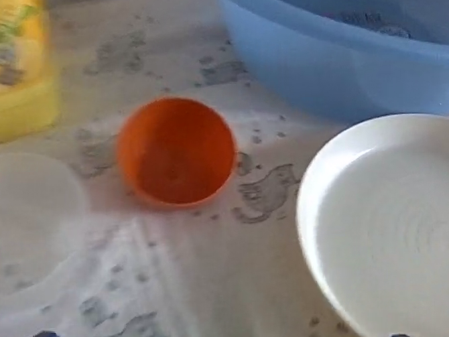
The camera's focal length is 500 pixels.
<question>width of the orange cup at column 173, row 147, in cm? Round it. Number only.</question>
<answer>7</answer>
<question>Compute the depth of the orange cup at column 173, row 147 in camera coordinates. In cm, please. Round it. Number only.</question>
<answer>29</answer>
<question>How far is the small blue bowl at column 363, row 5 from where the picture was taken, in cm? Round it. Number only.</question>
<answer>43</answer>
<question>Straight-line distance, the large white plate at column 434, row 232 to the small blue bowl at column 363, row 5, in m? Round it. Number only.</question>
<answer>0.26</answer>
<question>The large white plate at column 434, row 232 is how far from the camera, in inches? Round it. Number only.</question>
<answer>11</answer>
